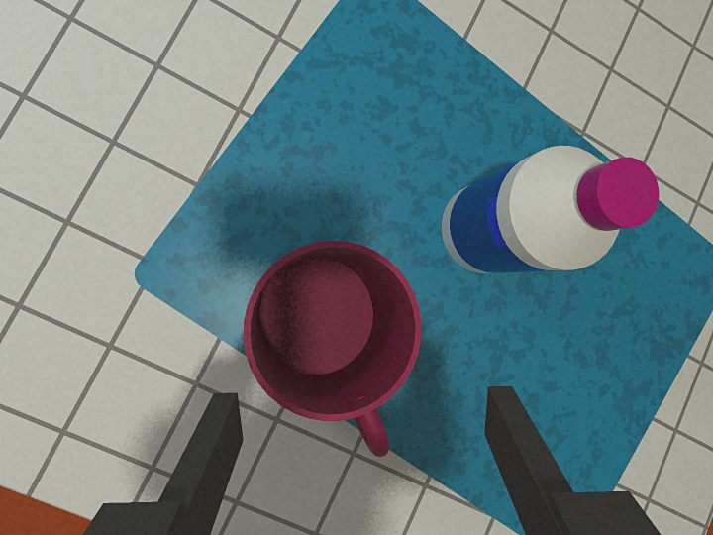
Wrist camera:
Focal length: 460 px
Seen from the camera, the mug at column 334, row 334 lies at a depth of 29.8 cm.
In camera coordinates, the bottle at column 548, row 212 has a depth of 21.4 cm.
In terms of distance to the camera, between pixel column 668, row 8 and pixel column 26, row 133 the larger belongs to pixel column 668, row 8.
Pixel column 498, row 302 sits 32.4 cm from the camera.
